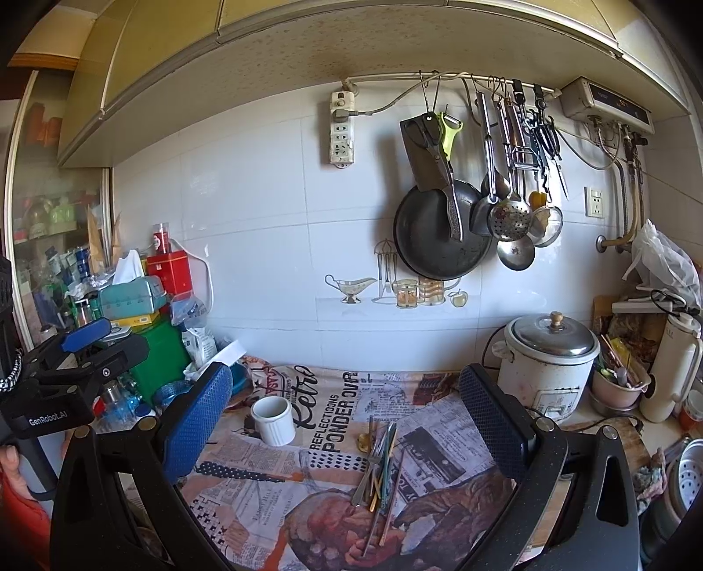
Q: Is the point at <409, 200> more distant from the camera than 100cm? Write 1 for yes and 0 for no.
A: 0
Q: What's the distance to the point at <175, 258> from the camera position in centimetres?
A: The point at <175, 258> sits about 71.0cm away.
Q: depth from camera for the point at <150, 203>
Use centimetres.
A: It's 74.6cm away.
